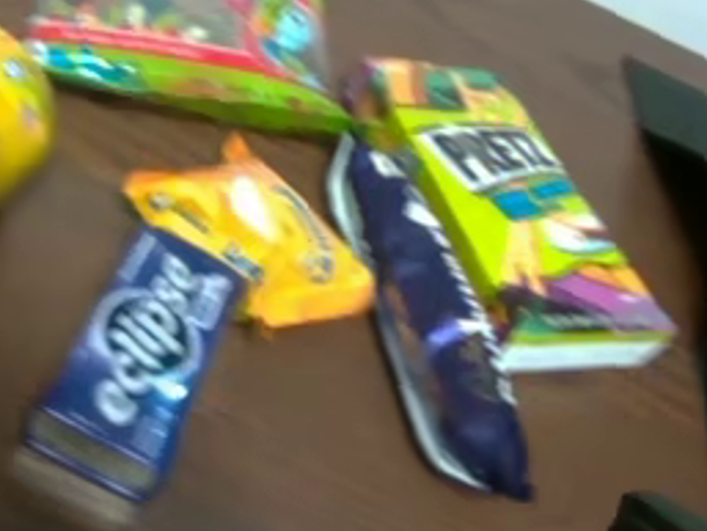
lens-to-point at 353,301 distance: 31.3 cm
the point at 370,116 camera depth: 38.6 cm
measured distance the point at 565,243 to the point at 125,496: 19.9 cm
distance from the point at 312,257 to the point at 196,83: 9.2 cm
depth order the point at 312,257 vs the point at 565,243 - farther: the point at 565,243
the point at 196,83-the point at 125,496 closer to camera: the point at 125,496
